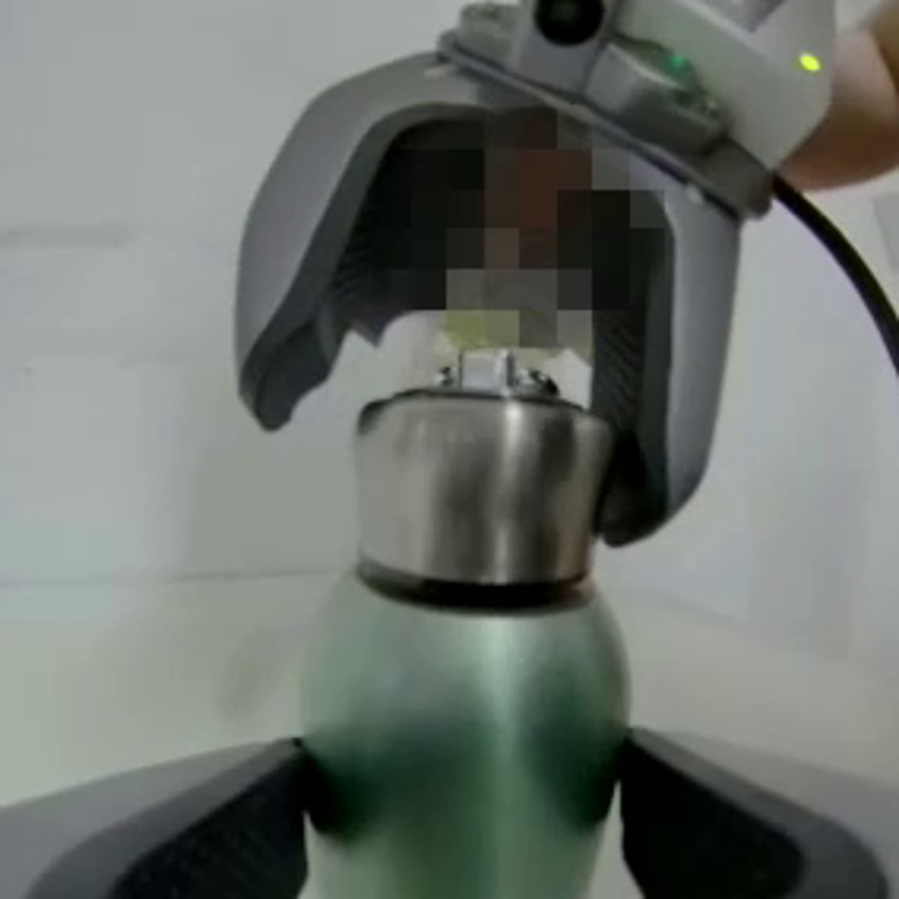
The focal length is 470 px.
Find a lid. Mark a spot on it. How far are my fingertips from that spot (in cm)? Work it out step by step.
Where the fingertips would meet: at (481, 736), depth ~ 11.0 cm
Lid: at (479, 495), depth ~ 8.7 cm
Forward = object depth - fingertip depth = 8.7 - 11.0 = -2.3 cm
Right of the fingertips ~ -0.2 cm
Down from the fingertips ~ -5.7 cm
Total distance = sqrt(forward**2 + right**2 + down**2) = sqrt((-2.3)**2 + (-0.2)**2 + (-5.7)**2) = 6.1 cm
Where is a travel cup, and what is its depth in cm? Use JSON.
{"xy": [466, 751], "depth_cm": 8.7}
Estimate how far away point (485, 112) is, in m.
0.100
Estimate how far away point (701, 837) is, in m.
0.080
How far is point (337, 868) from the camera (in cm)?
10.1
